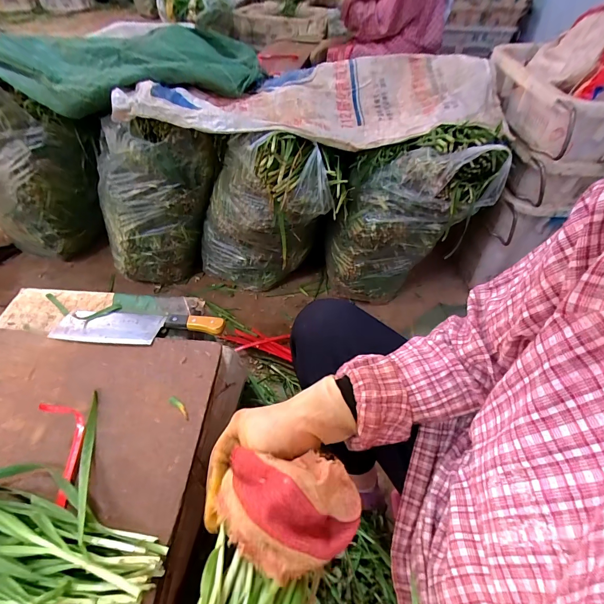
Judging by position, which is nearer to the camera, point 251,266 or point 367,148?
point 367,148

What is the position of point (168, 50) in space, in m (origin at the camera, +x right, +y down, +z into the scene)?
(-0.351, -0.665, 0.863)

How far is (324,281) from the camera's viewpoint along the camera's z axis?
1.10m

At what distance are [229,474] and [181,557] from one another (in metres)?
0.28

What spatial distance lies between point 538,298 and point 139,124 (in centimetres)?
88.0

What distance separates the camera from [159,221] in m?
0.92

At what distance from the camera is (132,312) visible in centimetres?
56.9

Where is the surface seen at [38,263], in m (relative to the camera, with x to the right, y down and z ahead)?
(-0.888, -0.130, 1.103)

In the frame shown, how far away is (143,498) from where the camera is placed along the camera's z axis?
37.8 centimetres

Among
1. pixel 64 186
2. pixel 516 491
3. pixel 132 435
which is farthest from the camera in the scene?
pixel 64 186

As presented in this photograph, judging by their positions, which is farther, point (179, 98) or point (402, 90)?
point (402, 90)

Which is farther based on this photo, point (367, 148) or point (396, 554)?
point (367, 148)

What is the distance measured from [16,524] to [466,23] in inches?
111.83

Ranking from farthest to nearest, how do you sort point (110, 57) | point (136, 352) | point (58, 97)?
1. point (110, 57)
2. point (58, 97)
3. point (136, 352)

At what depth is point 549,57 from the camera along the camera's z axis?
2.617ft

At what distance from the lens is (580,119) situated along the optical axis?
2.058ft

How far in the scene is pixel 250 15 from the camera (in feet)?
6.69

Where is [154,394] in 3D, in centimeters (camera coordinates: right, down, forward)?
(-20.7, 12.9, 45.7)

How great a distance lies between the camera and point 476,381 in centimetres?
33.2

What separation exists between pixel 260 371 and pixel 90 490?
0.53 meters

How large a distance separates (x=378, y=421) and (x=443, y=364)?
0.09 metres

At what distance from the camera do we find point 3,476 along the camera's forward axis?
0.39 m

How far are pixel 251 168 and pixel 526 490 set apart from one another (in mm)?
735
